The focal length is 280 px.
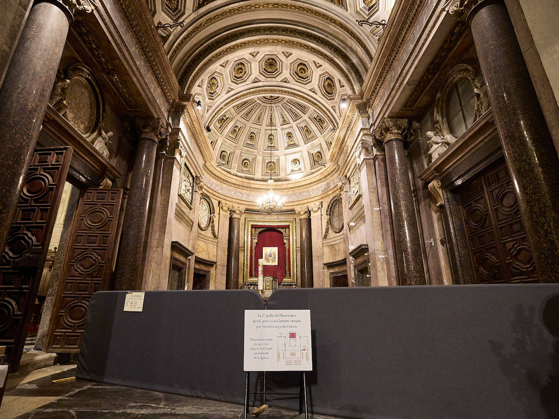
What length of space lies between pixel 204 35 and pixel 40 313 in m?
8.88

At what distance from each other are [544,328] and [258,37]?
10.4 m

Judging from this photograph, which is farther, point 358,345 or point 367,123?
point 367,123

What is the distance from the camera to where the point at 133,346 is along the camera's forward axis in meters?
2.82

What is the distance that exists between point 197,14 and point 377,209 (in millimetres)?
7340

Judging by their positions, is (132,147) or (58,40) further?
(132,147)

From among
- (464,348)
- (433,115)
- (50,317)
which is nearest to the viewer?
(464,348)

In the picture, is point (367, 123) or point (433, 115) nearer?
point (433, 115)

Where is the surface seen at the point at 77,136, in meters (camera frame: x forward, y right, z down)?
(4.92, -3.52, -1.26)

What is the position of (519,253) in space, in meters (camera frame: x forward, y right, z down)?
(4.23, 3.53, 0.66)

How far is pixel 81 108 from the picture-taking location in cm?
540

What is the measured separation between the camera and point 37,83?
3.08m

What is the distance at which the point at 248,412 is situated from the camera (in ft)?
6.86

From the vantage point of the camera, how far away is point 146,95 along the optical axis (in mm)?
6288

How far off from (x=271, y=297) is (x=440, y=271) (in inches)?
182

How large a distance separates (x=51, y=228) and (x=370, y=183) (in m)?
6.79

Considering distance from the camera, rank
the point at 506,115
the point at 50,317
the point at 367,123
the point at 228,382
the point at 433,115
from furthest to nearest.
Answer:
the point at 367,123 > the point at 433,115 > the point at 50,317 > the point at 506,115 > the point at 228,382

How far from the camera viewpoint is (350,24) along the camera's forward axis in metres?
8.02

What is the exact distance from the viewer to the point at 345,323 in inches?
87.2

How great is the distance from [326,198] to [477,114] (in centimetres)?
833

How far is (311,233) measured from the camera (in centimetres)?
1334

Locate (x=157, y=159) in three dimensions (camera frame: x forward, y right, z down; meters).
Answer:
(7.38, -3.18, -1.30)

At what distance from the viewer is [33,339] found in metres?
6.81
